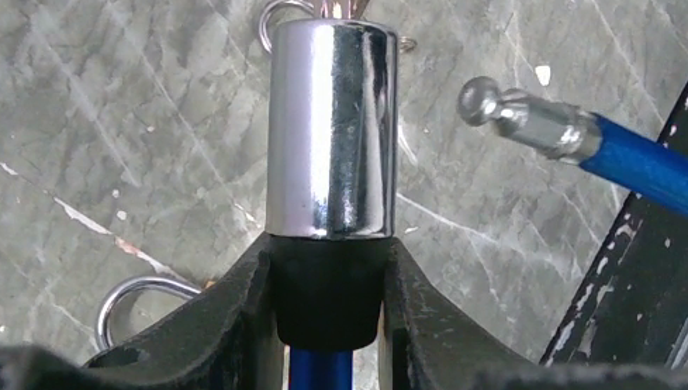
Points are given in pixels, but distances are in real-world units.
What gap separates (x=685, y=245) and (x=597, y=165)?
0.739 ft

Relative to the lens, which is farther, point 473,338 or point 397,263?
point 397,263

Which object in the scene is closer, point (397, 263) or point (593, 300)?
point (397, 263)

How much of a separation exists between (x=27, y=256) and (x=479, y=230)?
0.189m

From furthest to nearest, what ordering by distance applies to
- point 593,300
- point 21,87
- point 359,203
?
point 593,300
point 21,87
point 359,203

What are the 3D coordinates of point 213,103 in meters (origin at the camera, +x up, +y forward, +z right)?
(0.038, 0.253, -0.054)

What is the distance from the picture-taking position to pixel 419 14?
0.278m

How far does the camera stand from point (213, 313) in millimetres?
95

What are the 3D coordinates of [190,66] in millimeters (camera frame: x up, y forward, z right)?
(53, 251, -63)

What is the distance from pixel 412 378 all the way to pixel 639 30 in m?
0.299

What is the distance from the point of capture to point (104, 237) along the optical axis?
0.791 ft

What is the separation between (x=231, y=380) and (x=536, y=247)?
0.237 m

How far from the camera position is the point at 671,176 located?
13.1 centimetres

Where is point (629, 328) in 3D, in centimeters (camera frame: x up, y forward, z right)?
(-6.7, 30.0, 14.3)

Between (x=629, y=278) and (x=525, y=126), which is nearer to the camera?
(x=525, y=126)

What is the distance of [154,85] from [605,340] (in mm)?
241

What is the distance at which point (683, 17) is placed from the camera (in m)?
0.316

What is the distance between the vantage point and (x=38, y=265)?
235 mm

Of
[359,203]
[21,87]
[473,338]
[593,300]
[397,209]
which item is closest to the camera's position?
[473,338]

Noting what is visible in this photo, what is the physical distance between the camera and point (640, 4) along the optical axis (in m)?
0.310

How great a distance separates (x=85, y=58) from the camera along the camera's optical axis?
241 mm

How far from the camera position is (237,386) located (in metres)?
0.081

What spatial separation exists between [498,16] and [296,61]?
0.207m
